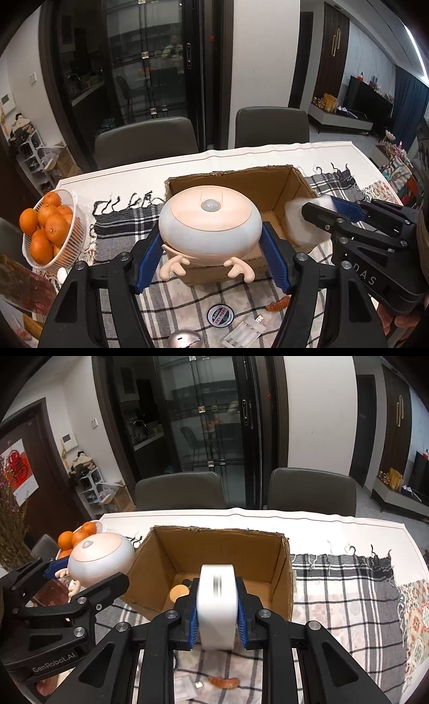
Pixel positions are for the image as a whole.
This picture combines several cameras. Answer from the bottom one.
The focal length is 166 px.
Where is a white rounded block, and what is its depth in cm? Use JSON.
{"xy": [217, 597], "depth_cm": 8.4}
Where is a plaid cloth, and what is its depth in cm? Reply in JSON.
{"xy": [348, 597], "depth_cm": 27.6}
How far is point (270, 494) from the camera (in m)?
0.541
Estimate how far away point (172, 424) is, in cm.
111.0
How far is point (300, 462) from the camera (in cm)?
107.9
